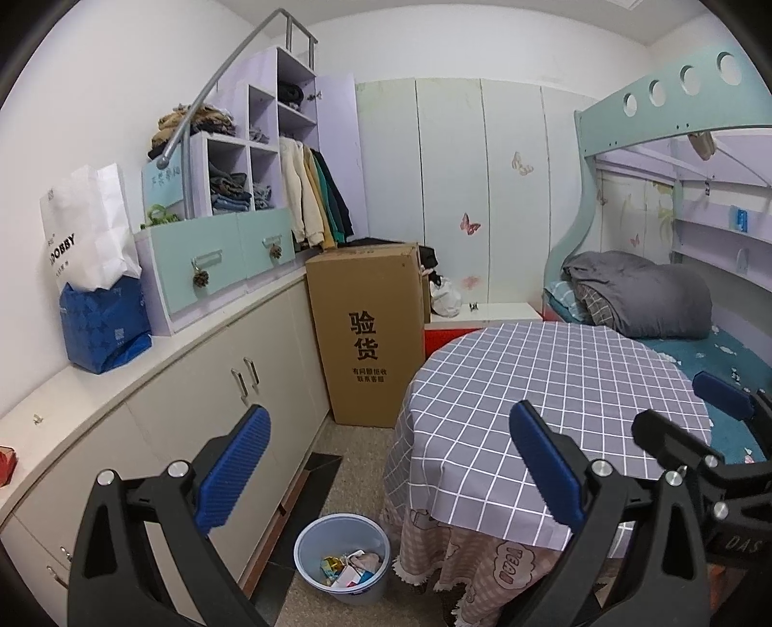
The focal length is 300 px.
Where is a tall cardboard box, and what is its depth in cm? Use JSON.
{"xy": [365, 293], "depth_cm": 116.2}
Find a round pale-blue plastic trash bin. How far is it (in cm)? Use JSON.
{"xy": [336, 534], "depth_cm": 69.1}
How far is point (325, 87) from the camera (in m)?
1.37
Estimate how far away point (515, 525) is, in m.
0.23
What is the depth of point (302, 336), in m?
1.18
